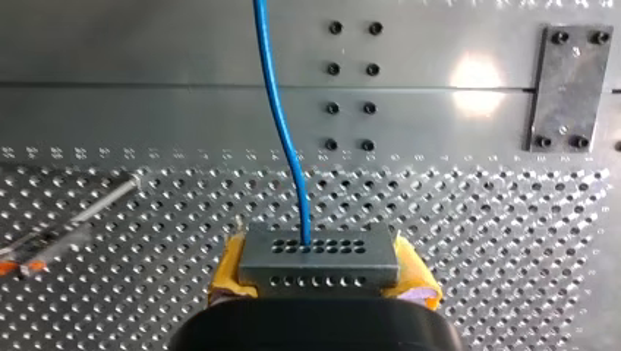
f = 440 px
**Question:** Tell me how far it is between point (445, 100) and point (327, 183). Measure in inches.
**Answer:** approx 4.6in

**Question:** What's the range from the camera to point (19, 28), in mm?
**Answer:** That's 337mm.

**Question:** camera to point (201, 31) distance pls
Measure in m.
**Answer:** It's 0.338m away.

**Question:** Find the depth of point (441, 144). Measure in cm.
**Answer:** I'd say 36.3cm.

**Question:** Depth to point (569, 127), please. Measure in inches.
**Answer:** I'd say 13.9in.

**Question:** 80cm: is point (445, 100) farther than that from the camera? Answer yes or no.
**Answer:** no

